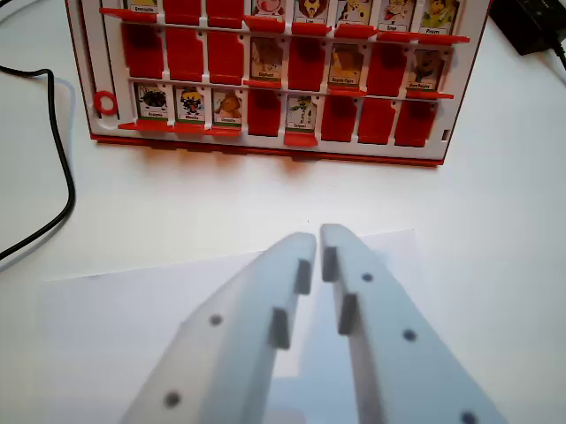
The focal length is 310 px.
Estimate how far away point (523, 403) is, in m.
0.212
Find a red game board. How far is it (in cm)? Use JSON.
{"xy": [274, 147], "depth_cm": 27.0}
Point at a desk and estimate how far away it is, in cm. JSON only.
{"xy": [221, 207], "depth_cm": 26.0}
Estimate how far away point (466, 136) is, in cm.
29.4
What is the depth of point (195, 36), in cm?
23.1
